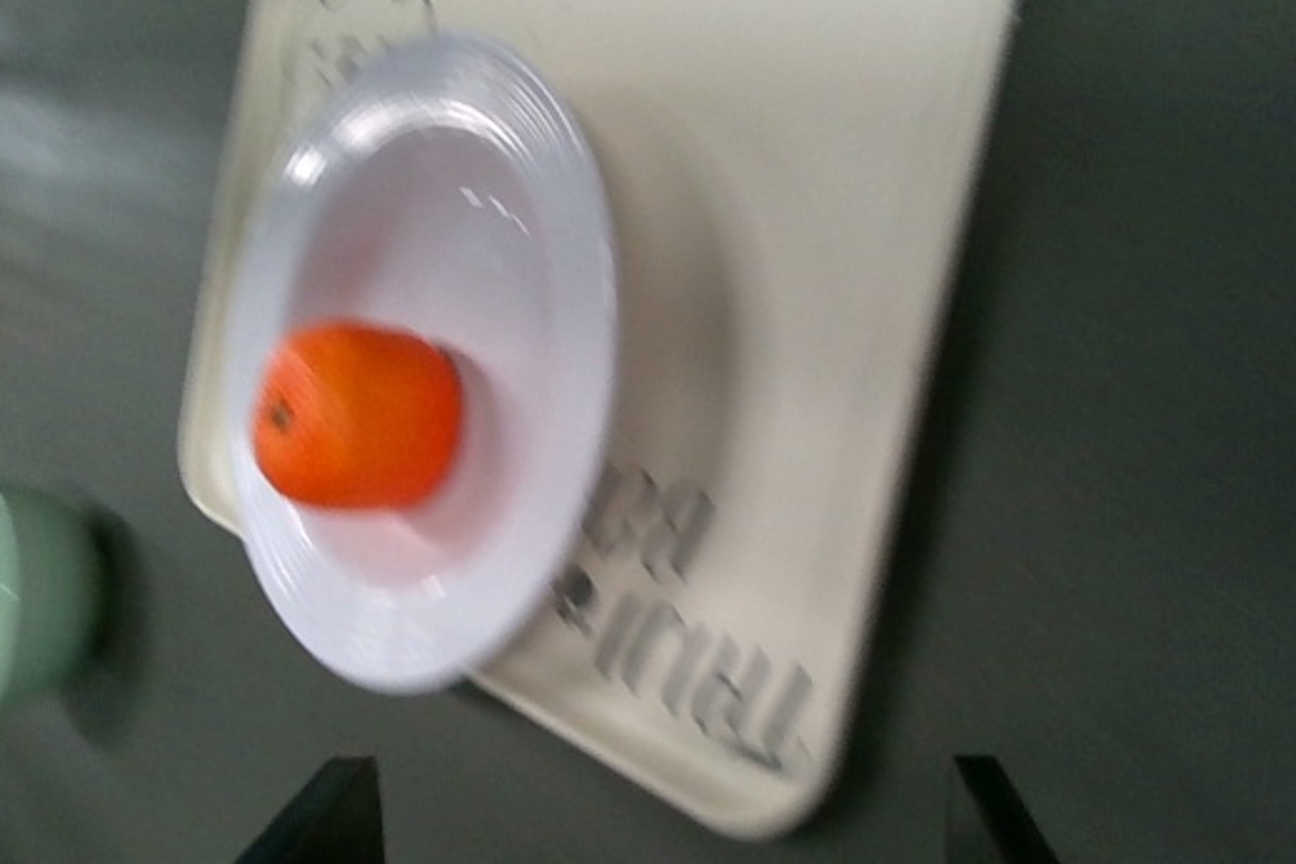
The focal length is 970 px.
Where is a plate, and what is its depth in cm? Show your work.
Pixel: (433, 208)
Edges: (420, 41), (420, 690)
Apparent size = 690 − 41 = 649 px
Real size ≈ 22.3 cm
Depth = focal length × real size / apparent size = 970 × 22.3 / 649 = 33.3 cm
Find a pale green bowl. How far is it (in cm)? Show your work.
Pixel: (16, 568)
Edges: (14, 485), (14, 702)
Apparent size = 702 − 485 = 217 px
Real size ≈ 11.7 cm
Depth = focal length × real size / apparent size = 970 × 11.7 / 217 = 52.3 cm
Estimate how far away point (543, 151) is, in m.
0.293
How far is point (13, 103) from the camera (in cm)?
69.8
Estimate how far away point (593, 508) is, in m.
0.315
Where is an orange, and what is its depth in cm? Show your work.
Pixel: (360, 400)
Edges: (259, 397), (457, 439)
Apparent size = √((457 − 259)² + (439 − 397)²) = 202 px
Real size ≈ 6.7 cm
Depth = focal length × real size / apparent size = 970 × 6.7 / 202 = 32.2 cm
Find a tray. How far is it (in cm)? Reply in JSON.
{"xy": [770, 33], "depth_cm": 28.1}
